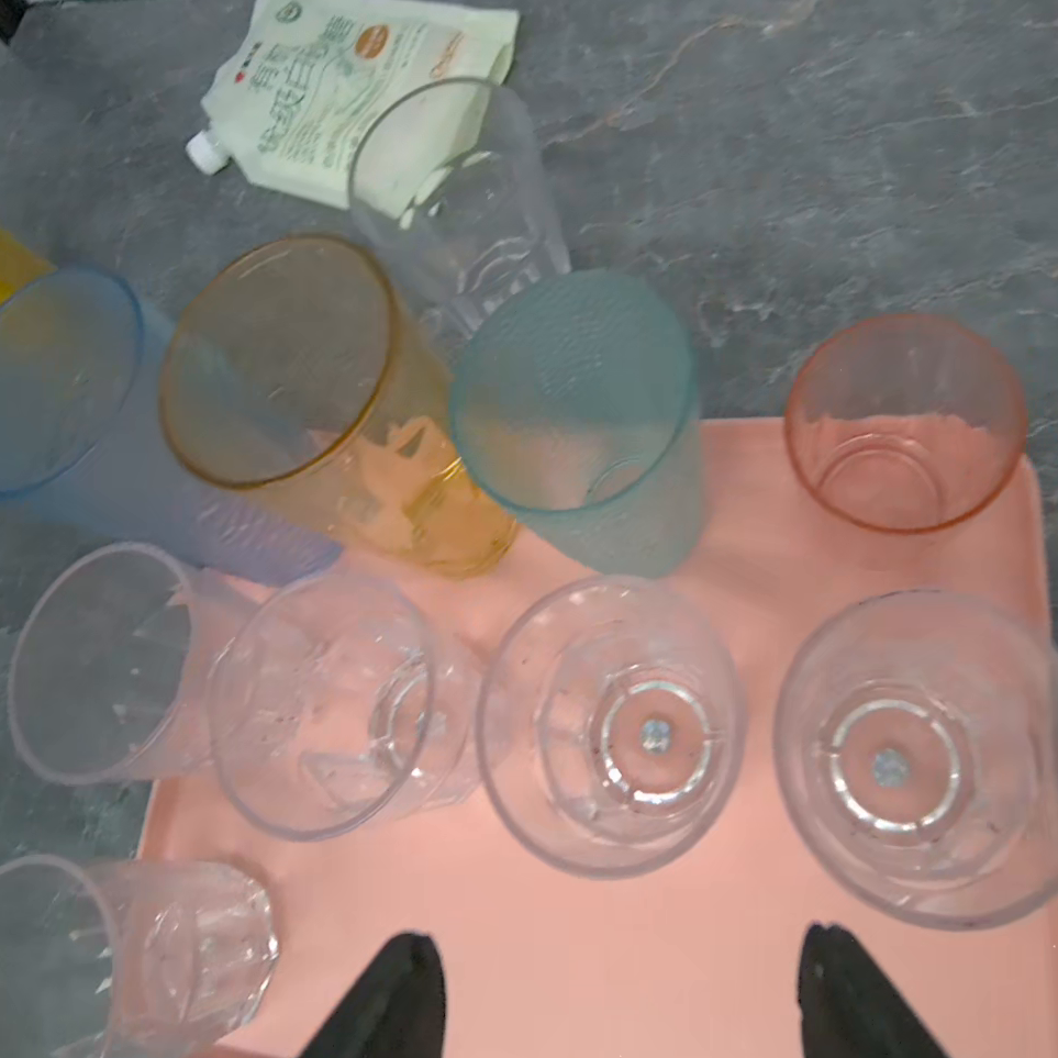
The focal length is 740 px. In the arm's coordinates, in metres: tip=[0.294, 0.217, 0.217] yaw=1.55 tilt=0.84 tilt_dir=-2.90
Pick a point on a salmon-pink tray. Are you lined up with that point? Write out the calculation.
Salmon-pink tray: at (621, 1055)
Spot straight below the gripper: (755, 868)
Gap right in the picture ≈ -0.054 m
Gap up in the picture ≈ -0.061 m
Picture right, in the arm's axes = (cos(yaw), sin(yaw)) = (cos(1.55), sin(1.55)) = (0.021, 1.000)
Picture up, in the arm's axes = (-sin(yaw), cos(yaw)) = (-1.000, 0.021)
Move = gap right * picture right + gap up * picture up = -0.054 * (0.021, 1.000) + (-0.061) * (-1.000, 0.021) = (0.060, -0.055) m
New position = tip + move = (0.294, 0.217) + (0.060, -0.055) = (0.354, 0.162) m
Distance to move = sqrt(0.060^2 + (-0.055)^2) = 0.081 m
Lined up (within 0.02 m)? 0.081 >= 0.02, so no
